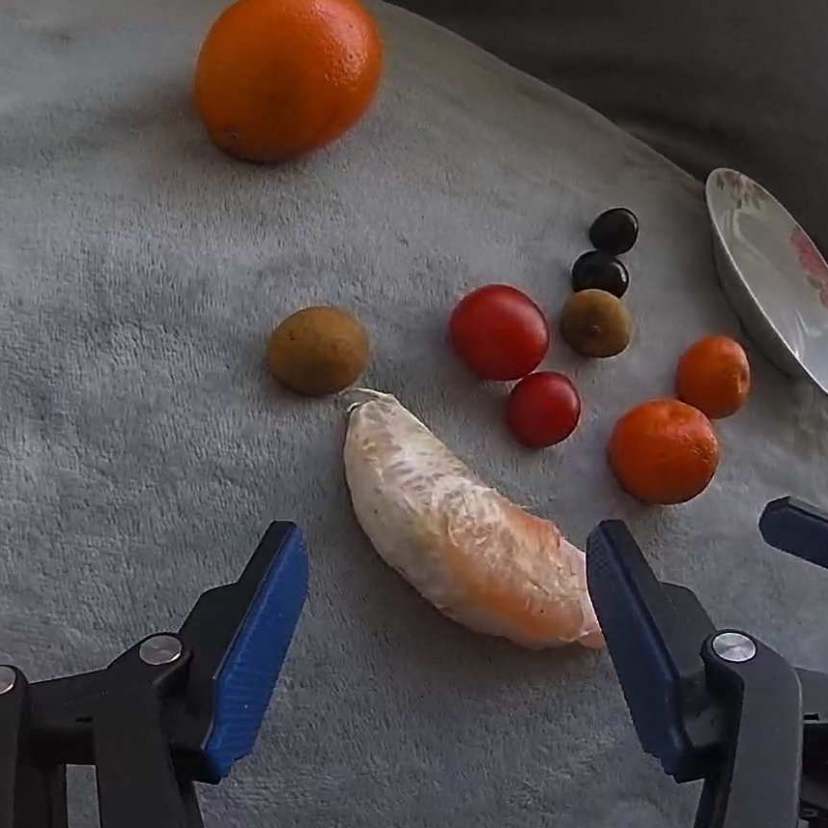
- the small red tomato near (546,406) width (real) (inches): 1.0
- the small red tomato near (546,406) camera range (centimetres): 18.7
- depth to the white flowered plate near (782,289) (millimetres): 367
